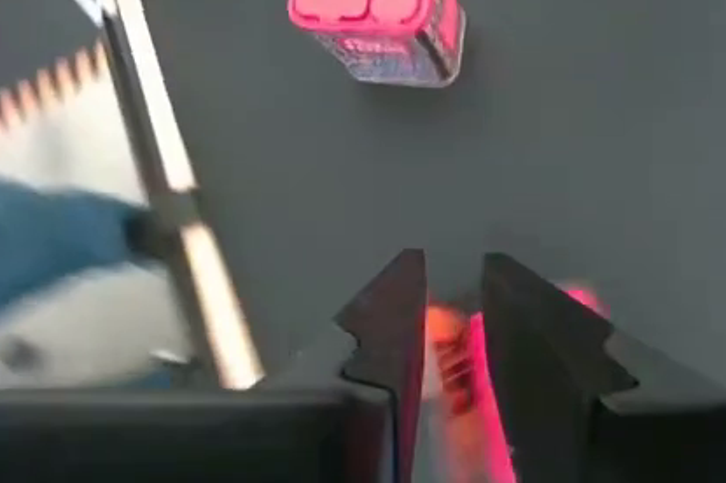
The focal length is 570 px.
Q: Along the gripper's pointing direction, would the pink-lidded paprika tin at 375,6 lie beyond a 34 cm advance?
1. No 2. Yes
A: 1
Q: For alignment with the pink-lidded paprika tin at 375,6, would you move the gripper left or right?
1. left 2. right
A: 1
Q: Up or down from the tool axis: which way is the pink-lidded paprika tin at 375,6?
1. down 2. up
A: 2
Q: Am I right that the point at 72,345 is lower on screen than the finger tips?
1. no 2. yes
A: 2
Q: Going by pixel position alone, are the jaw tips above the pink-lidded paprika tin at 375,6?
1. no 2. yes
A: 1
